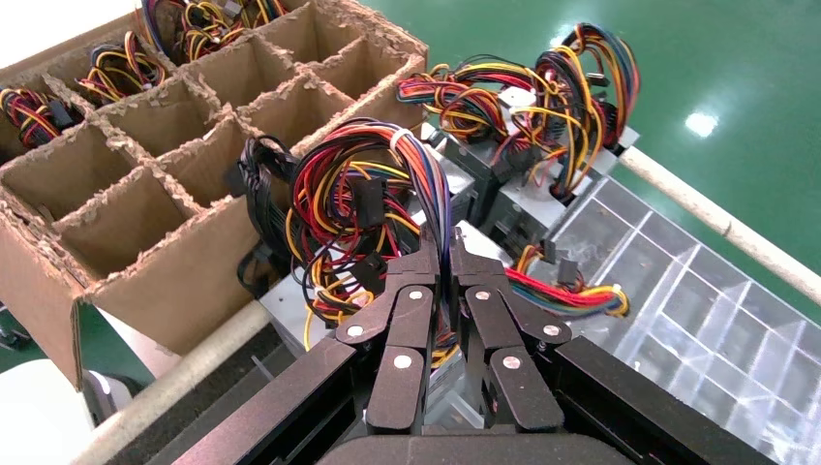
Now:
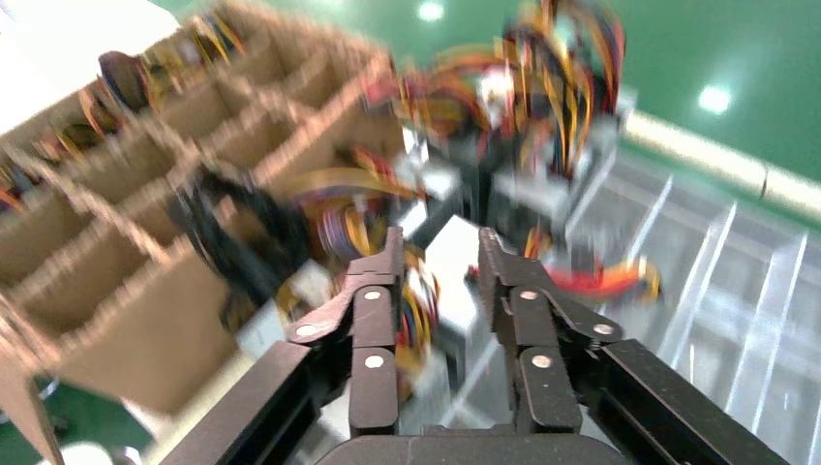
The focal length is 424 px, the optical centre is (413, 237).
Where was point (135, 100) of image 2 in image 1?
[171, 41]
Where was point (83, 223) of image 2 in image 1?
[110, 156]
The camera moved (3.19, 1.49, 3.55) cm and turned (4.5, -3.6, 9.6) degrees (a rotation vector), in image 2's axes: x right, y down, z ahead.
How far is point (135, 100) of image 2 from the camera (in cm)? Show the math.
Match in image 1: (171, 41)
Lens distortion: small
With the camera's turn undone = (171, 41) rotated by (-4.5, 3.6, -9.6) degrees = (187, 124)
Disparity in x = 187 - 135 = 52 px
Pixels from centre = 187 - 413 = -226 px
Depth = (focal length * move right - pixels from centre * move ahead) / disparity = (424 * 3.19 - (-226) * 3.55) / 52 = (1352.56 - (-802.3)) / 52 = 2154.86 / 52 = 41.4 cm
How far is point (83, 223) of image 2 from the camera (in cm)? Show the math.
Match in image 1: (110, 156)
Lens distortion: small
With the camera's turn undone = (110, 156) rotated by (-4.5, 3.6, -9.6) degrees = (144, 239)
Disparity in x = 144 - 83 = 61 px
Pixels from centre = 144 - 413 = -269 px
Depth = (focal length * move right - pixels from centre * move ahead) / disparity = (424 * 3.19 - (-269) * 3.55) / 61 = (1352.56 - (-954.95)) / 61 = 2307.51 / 61 = 37.8 cm
